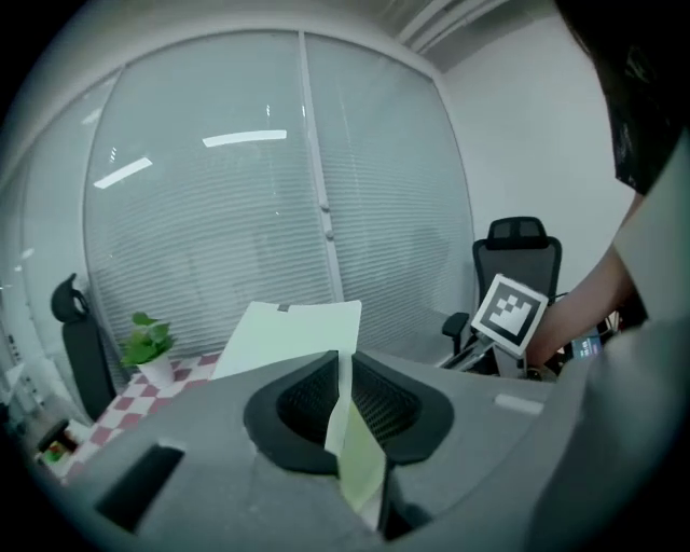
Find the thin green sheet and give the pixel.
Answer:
[292,329]

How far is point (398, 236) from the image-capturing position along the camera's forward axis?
742 millimetres

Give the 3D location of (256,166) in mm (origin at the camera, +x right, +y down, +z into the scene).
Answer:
(-323, -384, 478)

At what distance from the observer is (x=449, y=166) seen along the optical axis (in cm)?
87.3

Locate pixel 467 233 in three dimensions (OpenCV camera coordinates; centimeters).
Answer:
(86.8, -28.7, 99.3)

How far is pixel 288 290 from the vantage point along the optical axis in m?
0.575

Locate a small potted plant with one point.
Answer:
(146,340)

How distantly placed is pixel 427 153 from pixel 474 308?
47.63 inches

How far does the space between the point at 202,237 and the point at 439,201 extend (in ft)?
3.801

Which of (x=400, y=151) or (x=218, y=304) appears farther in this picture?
(x=400, y=151)

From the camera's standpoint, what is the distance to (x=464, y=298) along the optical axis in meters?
1.038

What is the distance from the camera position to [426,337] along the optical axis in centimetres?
90.1

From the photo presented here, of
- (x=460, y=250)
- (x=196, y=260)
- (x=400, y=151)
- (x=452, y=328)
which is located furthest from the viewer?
(x=460, y=250)

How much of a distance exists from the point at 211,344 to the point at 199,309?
136 millimetres

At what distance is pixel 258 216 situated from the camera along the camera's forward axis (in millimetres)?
509

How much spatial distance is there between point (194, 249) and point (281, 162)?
439 mm

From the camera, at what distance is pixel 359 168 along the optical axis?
631mm

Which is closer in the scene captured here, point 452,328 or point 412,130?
point 452,328

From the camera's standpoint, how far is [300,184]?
55.0cm
